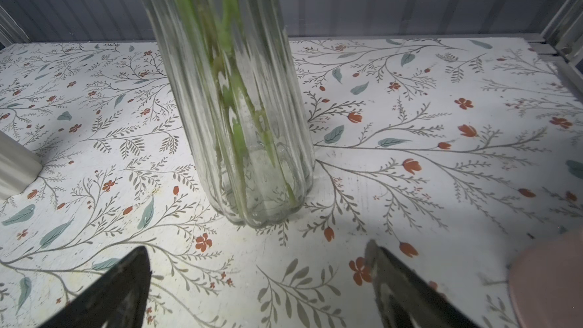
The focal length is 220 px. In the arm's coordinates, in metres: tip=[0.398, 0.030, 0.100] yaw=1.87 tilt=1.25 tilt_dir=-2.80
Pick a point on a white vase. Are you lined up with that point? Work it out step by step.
White vase: pixel (13, 166)
Spot straight below the gripper: (279, 302)
Offset right in the picture ≈ -0.298 m
Offset up in the picture ≈ 0.121 m
Picture right, in the arm's axes = (cos(yaw), sin(yaw)) = (cos(1.87), sin(1.87)) = (-0.295, 0.956)
Picture up, in the arm's axes = (-sin(yaw), cos(yaw)) = (-0.956, -0.295)
Move = offset right × picture right + offset up × picture up = -0.298 × (-0.295, 0.956) + 0.121 × (-0.956, -0.295) = (-0.028, -0.321) m
Goal = tip + move = (0.398, 0.030) + (-0.028, -0.321) = (0.370, -0.291) m
Distance to move = √((-0.028)² + (-0.321)²) = 0.322 m
Lined up (within 0.02 m)? 0.322 ≥ 0.02, so no
